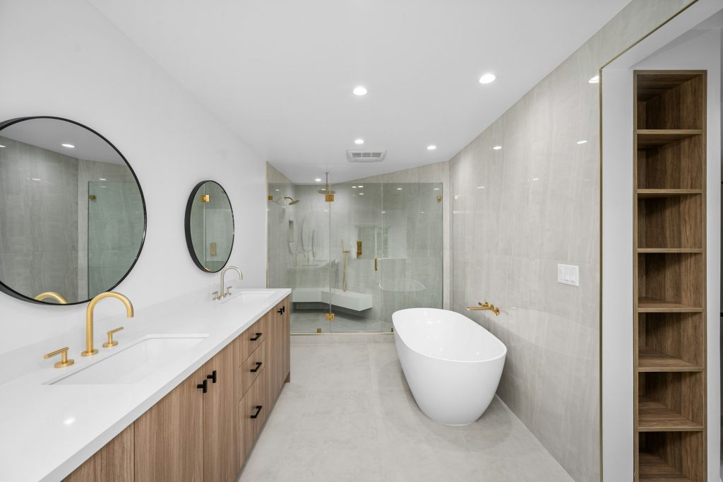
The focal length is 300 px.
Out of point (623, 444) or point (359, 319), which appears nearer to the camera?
point (623, 444)

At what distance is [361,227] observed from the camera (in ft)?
13.8

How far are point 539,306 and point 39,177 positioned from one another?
2737 millimetres

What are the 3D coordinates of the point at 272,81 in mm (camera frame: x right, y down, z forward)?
(-598, -1074, 2021)

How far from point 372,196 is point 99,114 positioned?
311 cm

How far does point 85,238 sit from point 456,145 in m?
3.31

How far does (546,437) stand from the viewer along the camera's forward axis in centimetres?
201

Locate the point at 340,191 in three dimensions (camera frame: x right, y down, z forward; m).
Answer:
(-0.30, -0.71, 4.27)

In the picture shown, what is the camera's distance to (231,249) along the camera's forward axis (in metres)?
2.85

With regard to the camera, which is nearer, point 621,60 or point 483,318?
point 621,60

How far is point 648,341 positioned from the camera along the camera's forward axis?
1.77 meters

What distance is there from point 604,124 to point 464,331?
213 cm

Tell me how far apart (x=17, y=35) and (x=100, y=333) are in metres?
1.23

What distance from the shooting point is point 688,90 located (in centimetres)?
160

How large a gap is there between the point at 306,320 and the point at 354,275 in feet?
3.03

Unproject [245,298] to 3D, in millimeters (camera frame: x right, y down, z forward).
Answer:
(-1073, 532, 2770)

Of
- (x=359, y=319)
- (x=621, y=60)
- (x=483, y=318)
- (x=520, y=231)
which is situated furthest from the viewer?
(x=359, y=319)

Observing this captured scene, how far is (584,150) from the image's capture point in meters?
1.68

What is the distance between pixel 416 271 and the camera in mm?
4129

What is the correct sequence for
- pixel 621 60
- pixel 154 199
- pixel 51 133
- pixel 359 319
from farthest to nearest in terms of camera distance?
pixel 359 319 → pixel 154 199 → pixel 621 60 → pixel 51 133

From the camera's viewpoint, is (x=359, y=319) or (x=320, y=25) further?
(x=359, y=319)

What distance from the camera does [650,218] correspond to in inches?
69.1

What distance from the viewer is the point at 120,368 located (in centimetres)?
136
